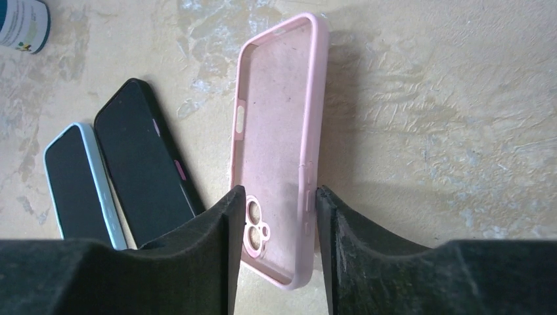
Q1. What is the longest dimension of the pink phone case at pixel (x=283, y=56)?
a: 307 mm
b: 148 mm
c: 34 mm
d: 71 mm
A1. b: 148 mm

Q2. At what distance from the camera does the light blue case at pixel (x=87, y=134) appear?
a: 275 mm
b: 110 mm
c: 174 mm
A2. a: 275 mm

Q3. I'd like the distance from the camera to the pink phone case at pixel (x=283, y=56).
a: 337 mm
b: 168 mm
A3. b: 168 mm

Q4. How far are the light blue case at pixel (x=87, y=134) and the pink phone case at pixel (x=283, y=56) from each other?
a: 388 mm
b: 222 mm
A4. b: 222 mm

